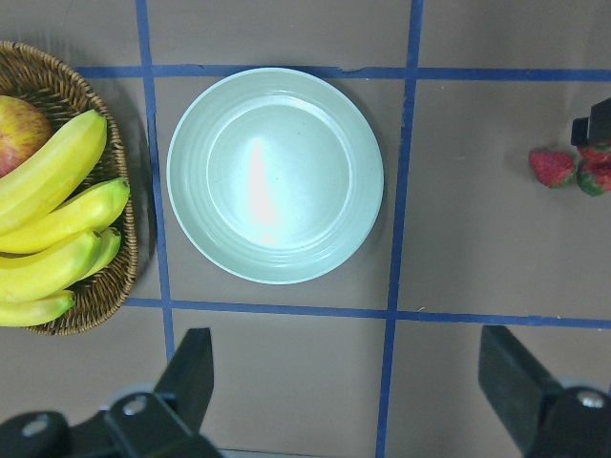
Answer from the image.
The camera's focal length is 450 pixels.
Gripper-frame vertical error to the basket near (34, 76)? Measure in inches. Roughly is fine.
You'd move 5 inches up.

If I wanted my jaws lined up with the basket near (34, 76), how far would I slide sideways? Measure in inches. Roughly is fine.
11 inches to the left.

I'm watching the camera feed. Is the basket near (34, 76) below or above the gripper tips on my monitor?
In the picture, the basket near (34, 76) is above the gripper tips.

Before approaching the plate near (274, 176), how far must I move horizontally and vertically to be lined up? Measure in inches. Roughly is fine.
2 inches to the left, 1 inch up.

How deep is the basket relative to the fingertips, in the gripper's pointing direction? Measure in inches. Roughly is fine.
10 inches.

